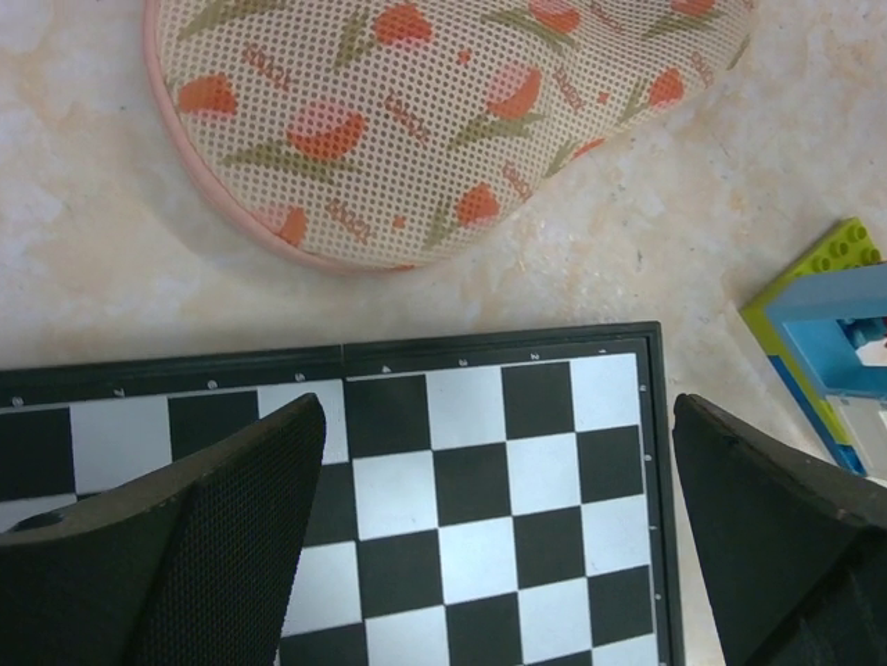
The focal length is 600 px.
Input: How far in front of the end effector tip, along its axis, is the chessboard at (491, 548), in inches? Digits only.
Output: 0.9
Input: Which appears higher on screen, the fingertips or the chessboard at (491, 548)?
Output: the fingertips
